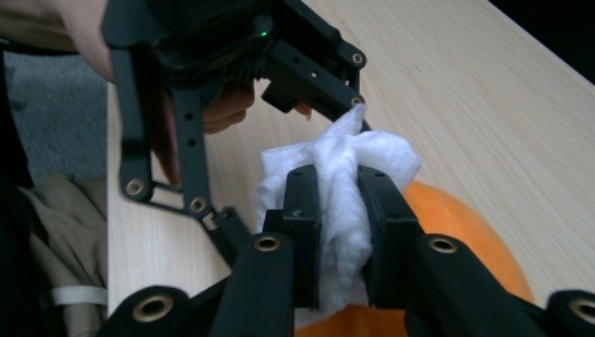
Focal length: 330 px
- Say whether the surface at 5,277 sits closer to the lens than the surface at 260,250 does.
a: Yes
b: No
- b
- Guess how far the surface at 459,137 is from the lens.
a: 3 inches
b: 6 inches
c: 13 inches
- c
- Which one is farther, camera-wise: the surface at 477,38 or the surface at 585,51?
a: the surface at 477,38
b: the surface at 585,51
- b
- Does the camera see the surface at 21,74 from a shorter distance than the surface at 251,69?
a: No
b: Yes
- a
